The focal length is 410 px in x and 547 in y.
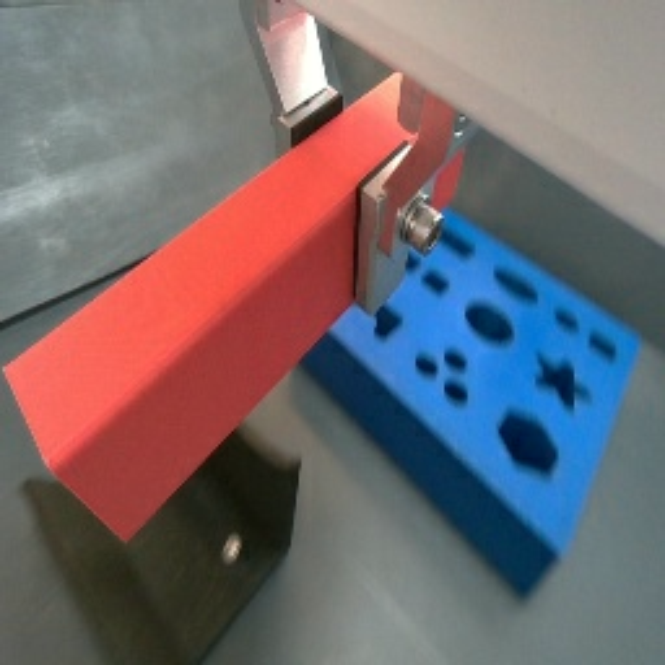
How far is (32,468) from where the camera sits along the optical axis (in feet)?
0.901

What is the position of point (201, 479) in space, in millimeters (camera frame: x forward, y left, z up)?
(280, 86, -76)

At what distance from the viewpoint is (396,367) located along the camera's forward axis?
30.7cm

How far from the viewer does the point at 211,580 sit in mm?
243

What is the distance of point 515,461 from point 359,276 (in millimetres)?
237

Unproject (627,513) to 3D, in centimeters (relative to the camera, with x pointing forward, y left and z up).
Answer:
(32.1, -24.2, -10.9)

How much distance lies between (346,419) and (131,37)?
0.383 meters

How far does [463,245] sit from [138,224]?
1.118 feet

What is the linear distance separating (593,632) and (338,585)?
0.169 meters

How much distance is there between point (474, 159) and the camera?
20.89 inches

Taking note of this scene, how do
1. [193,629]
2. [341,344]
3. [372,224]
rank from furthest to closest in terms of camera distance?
[341,344]
[193,629]
[372,224]

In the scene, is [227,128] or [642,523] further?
[227,128]

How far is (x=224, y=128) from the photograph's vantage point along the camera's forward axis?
0.488m

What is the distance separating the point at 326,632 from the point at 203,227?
203 mm

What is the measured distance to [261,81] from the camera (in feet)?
1.743

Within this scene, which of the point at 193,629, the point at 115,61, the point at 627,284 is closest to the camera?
the point at 193,629

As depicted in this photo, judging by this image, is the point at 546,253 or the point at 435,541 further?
the point at 546,253

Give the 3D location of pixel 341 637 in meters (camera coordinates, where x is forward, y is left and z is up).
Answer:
(0.241, -0.010, -0.137)

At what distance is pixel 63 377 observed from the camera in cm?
9.7

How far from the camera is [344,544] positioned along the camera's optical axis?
27.5 centimetres

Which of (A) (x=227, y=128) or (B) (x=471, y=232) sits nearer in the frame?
(B) (x=471, y=232)

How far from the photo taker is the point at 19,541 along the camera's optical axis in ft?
0.812

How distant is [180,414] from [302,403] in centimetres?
23.1
